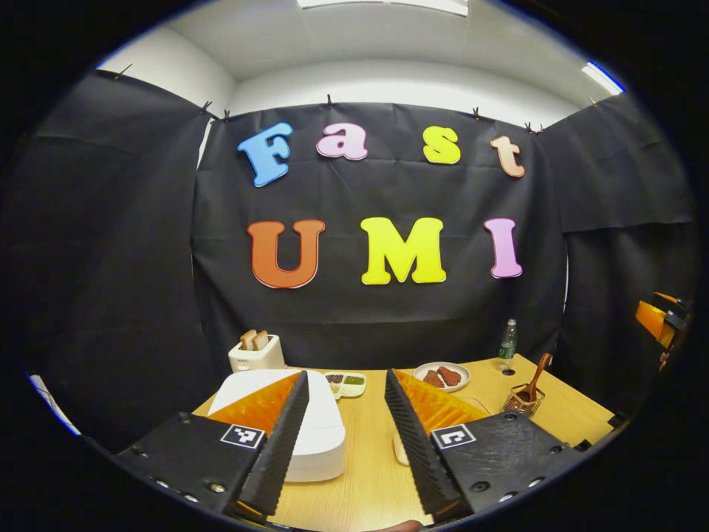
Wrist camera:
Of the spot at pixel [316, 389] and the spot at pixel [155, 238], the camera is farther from the spot at pixel [155, 238].
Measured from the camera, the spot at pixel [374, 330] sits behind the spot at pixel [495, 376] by 24.4 centimeters.
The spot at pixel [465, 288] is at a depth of 84.7 centimeters.
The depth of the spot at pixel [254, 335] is 62.3 centimeters.
